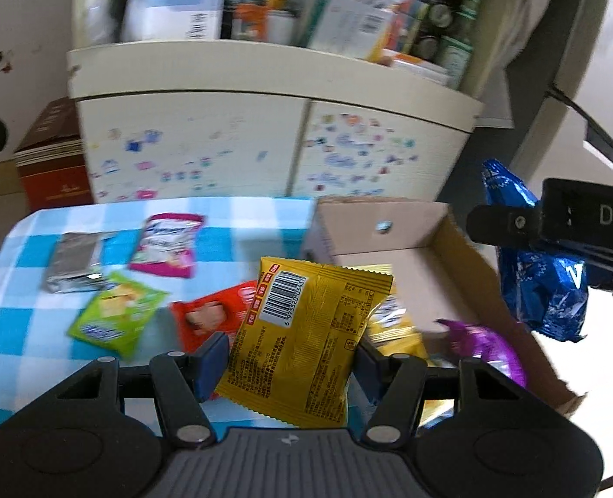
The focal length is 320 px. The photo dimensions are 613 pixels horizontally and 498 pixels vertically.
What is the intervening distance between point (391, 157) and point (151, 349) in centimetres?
38.4

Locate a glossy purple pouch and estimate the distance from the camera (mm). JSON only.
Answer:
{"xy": [488, 349], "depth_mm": 250}

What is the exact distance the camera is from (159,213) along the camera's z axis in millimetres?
364

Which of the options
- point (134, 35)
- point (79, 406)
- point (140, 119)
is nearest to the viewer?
point (79, 406)

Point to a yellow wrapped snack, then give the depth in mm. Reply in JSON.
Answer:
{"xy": [393, 323], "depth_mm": 290}

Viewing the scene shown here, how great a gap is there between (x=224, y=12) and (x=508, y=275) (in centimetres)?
36.0

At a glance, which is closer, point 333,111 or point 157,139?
point 157,139

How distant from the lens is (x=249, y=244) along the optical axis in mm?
358

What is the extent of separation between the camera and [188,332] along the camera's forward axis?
24.3 cm

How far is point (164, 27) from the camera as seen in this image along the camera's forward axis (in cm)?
25.5

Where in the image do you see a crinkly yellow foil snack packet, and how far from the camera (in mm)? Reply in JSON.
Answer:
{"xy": [307, 345], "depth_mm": 134}

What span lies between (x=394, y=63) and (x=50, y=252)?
0.47 m

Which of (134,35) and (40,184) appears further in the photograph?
(40,184)

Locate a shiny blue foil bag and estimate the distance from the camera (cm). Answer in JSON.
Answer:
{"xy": [545, 289], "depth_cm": 11.2}

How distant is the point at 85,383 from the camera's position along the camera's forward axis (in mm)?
72

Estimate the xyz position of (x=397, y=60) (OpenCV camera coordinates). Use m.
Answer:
(0.116, -0.236, 0.343)

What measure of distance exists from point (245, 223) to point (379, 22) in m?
0.28

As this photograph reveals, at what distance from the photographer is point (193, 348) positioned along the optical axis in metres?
0.24

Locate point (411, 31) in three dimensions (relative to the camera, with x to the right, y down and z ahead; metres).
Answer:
(0.154, -0.314, 0.369)

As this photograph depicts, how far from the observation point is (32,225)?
0.30 meters

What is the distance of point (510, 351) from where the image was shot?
26.3cm

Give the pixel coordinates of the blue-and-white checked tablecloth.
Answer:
(9, 315)
